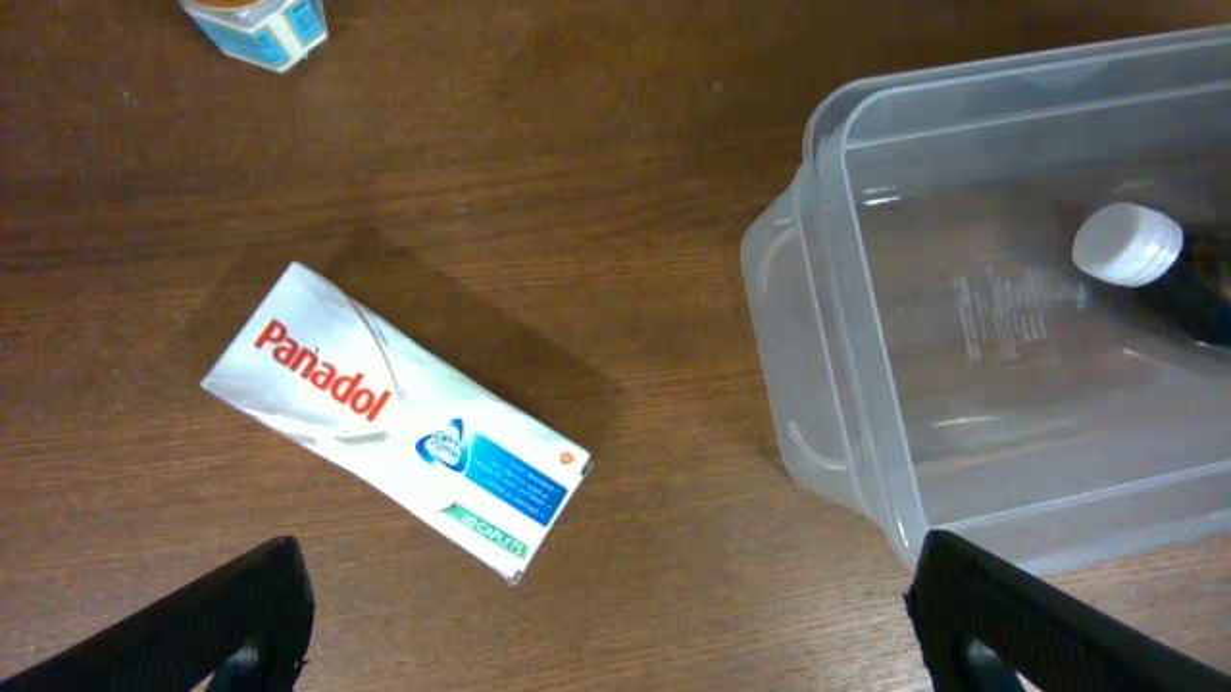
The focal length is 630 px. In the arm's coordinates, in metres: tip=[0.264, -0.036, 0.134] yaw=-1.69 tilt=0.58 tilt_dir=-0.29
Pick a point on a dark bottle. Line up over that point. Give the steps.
Dark bottle: pixel (1143, 252)
Going straight down, the gripper lands at: (576, 487)
Error right in the image ≈ 0.219 m
Error up in the image ≈ 0.089 m
Image right, in the arm's axes = (cos(yaw), sin(yaw)) = (cos(-1.69), sin(-1.69)) = (-0.119, -0.993)
Image up, in the arm's axes = (-sin(yaw), cos(yaw)) = (0.993, -0.119)
Move = error right · image right + error up · image up = 0.219 · (-0.119, -0.993) + 0.089 · (0.993, -0.119) = (0.062, -0.228) m
Goal = tip + move = (0.264, -0.036) + (0.062, -0.228) = (0.326, -0.264) m
Distance to move = √(0.062² + (-0.228)²) = 0.236 m
Lined up before moving (within 0.02 m)? 0.236 ≥ 0.02, so no
